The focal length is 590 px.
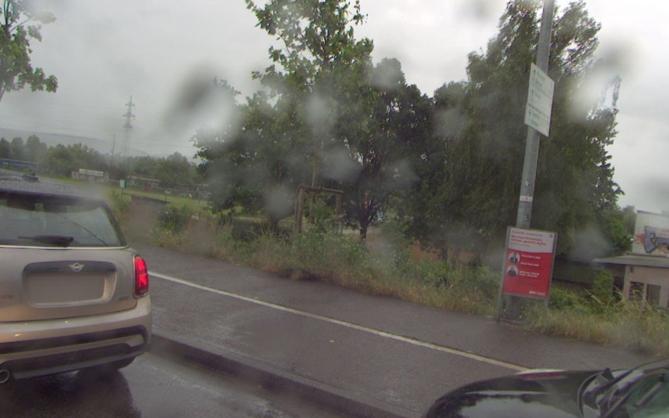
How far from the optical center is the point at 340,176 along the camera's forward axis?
136 ft

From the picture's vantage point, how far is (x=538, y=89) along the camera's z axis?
7.65 m

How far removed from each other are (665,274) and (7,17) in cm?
3427

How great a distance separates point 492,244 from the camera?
108 ft

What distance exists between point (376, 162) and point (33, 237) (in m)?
40.6

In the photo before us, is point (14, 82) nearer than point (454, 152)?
Yes

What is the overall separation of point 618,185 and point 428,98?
21158 millimetres

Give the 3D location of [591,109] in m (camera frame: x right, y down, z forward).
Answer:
(14.76, -5.48, 33.79)

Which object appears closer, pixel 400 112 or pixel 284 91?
pixel 284 91

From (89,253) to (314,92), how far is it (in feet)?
24.3

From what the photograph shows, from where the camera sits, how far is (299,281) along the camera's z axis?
939 cm

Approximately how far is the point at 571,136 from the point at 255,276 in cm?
2802

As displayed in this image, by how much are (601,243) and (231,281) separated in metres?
46.9

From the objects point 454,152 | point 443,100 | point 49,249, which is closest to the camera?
point 49,249

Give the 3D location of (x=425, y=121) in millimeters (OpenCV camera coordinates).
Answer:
(6346, -5890, 41093)

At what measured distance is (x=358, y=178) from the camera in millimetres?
39627

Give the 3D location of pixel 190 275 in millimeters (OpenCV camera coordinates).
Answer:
(-2115, 940, 8788)

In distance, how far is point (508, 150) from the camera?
32.7 metres

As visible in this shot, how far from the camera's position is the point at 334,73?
10192 millimetres

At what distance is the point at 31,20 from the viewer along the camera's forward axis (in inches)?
699

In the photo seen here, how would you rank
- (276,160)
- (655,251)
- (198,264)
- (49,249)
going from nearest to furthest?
(49,249) → (198,264) → (276,160) → (655,251)

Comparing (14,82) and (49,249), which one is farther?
(14,82)

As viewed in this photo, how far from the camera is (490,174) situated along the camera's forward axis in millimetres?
33096
